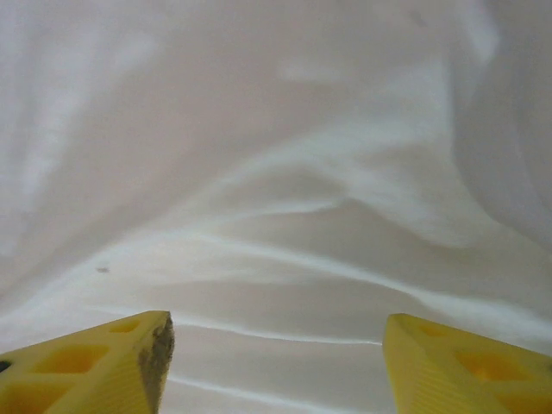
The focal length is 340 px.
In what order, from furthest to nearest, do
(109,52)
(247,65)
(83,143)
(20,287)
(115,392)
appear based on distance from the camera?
(20,287)
(83,143)
(109,52)
(247,65)
(115,392)

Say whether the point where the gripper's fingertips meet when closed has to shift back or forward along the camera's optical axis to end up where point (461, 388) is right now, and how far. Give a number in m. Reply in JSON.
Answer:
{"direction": "back", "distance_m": 0.035}

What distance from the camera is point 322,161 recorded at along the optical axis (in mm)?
121

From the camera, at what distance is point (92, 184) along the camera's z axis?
0.590 feet

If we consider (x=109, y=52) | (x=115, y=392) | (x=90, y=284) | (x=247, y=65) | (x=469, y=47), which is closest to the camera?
(x=115, y=392)

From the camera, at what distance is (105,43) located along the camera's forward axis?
14.5cm

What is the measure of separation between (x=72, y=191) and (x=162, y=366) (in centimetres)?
14.2

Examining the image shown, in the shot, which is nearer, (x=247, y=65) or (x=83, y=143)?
(x=247, y=65)

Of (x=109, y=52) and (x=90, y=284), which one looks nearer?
(x=109, y=52)

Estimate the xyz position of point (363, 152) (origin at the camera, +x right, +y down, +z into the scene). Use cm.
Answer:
(3.0, -1.8, 11.3)

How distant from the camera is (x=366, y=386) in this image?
0.146m

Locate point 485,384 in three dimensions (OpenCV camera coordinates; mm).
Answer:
(38, 32, 60)

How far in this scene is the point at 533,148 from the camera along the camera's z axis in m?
0.093

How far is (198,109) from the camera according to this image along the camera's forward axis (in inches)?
5.32

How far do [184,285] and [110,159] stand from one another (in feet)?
0.241

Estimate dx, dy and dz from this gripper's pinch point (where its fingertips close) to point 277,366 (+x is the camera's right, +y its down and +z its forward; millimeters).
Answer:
(0, 45, 72)

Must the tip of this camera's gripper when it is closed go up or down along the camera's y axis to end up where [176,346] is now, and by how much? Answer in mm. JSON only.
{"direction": "down", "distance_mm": 48}

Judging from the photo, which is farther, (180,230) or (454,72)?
(180,230)

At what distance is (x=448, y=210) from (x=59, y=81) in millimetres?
182

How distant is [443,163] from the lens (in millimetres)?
104

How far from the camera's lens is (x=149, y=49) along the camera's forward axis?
0.446ft

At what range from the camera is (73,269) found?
21.8cm

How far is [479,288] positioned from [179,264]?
130 millimetres

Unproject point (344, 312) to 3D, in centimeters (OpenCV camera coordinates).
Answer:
(2.9, 4.3, 13.8)

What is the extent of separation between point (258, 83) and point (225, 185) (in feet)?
0.142

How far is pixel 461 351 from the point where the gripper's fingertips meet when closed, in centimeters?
4.5

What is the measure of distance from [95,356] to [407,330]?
71 mm
